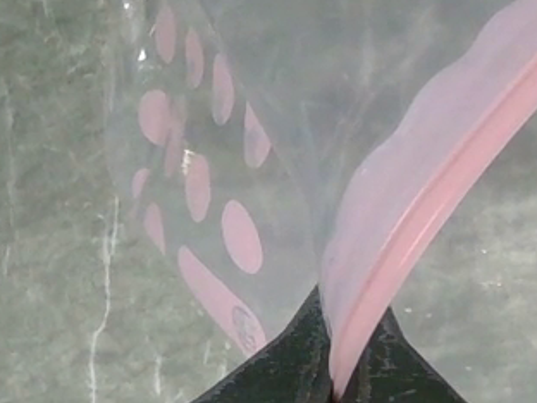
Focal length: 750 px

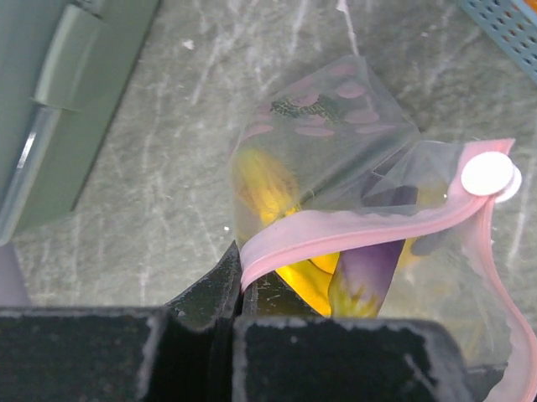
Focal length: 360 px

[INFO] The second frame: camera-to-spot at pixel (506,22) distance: 31.6 centimeters
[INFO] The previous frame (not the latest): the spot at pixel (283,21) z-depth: 37.0 centimeters
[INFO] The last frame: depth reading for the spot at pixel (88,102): 37.6 centimeters
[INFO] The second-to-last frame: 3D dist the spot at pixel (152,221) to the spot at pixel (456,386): 19.2 centimeters
